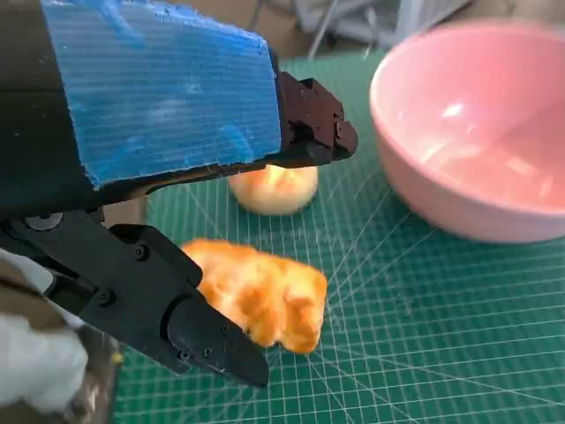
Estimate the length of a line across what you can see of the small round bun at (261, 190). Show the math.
Physical size: about 7.2 cm
Endpoints: (232, 190), (315, 190)
Apparent size = 315 - 232 = 83 px
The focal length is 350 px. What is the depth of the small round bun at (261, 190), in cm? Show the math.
Distance = focal length * physical size / apparent size = 350 * 7.2 / 83 = 30.4 cm
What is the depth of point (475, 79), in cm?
30.4
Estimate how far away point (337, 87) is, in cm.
41.2
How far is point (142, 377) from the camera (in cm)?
24.4
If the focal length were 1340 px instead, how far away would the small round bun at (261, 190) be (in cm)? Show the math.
Distance = focal length * physical size / apparent size = 1340 * 7.2 / 83 = 116.2 cm
